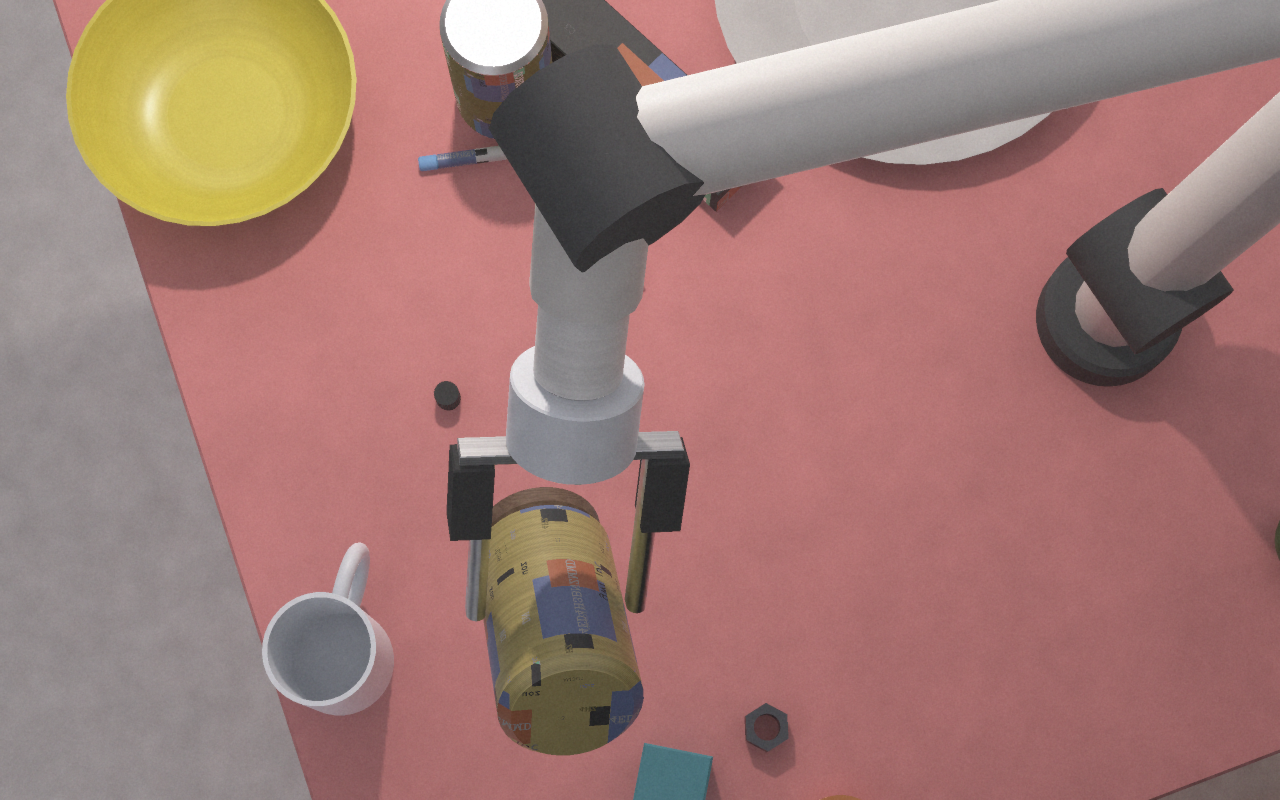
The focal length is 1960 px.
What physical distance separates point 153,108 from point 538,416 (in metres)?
0.516

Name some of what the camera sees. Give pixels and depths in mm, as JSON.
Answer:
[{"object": "cap", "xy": [447, 395], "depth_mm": 1245}, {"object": "nut", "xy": [777, 717], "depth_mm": 1204}]

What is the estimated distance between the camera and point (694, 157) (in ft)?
2.722

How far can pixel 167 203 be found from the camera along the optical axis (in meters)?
1.261

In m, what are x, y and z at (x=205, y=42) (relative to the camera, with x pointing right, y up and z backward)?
(-0.289, 0.238, -1.306)

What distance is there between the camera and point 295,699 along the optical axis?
1.130 m

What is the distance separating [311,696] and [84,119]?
15.64 inches

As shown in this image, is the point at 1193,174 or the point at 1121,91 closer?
the point at 1121,91

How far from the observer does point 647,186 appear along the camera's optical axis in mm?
817

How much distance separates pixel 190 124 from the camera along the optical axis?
129.5cm

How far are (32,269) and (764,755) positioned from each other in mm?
1301

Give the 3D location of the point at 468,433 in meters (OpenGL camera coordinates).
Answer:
(-0.110, -0.021, -1.255)

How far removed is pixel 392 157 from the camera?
1295 millimetres

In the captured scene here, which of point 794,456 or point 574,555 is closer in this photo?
point 574,555

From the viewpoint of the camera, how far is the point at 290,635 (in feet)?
3.923

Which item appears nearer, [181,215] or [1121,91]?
[1121,91]

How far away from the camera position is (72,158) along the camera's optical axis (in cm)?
223.2

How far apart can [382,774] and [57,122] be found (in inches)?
50.13
